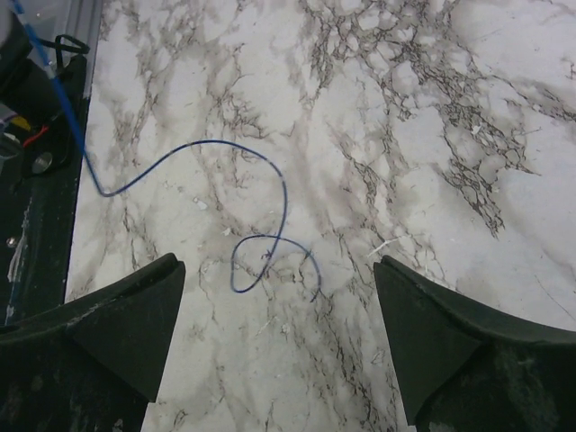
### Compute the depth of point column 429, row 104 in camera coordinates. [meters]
0.304 m

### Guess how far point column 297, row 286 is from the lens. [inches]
10.8 in

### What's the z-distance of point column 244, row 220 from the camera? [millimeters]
312 mm

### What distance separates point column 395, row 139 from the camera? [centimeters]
30.0 cm

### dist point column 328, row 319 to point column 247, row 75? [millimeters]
278 mm

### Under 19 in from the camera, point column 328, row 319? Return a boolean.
true

